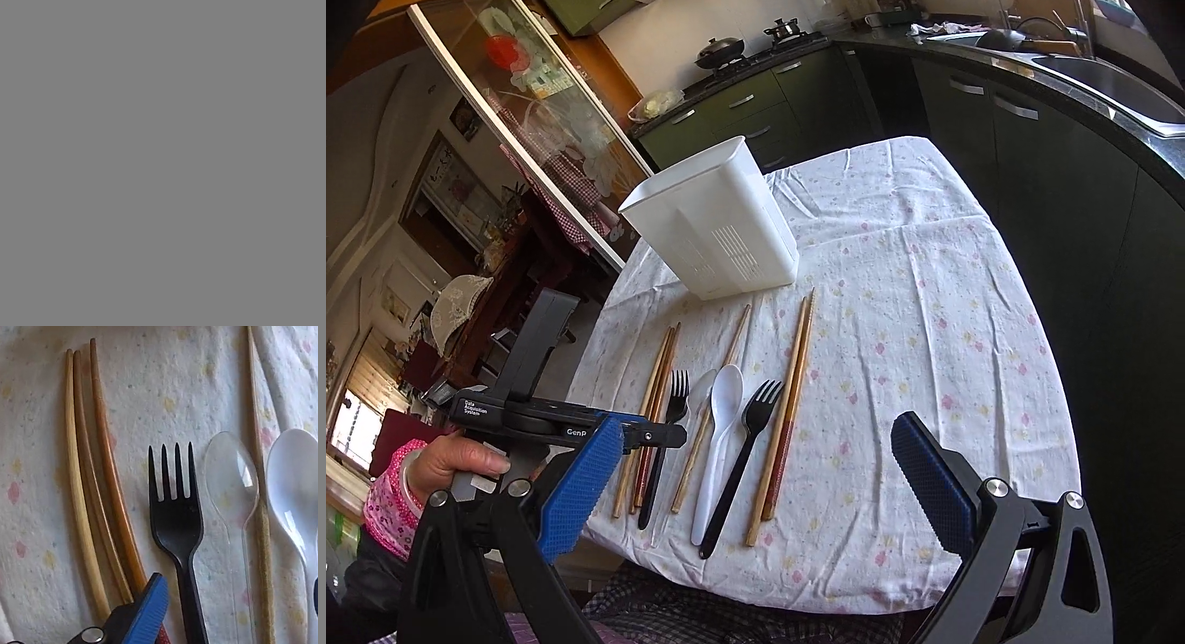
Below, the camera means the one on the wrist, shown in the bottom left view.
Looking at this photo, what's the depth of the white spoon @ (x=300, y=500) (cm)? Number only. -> 14.2
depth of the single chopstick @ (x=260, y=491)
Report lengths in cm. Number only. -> 14.9
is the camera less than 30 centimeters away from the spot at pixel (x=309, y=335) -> Yep
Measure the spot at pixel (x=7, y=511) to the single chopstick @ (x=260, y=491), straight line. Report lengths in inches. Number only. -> 5.5
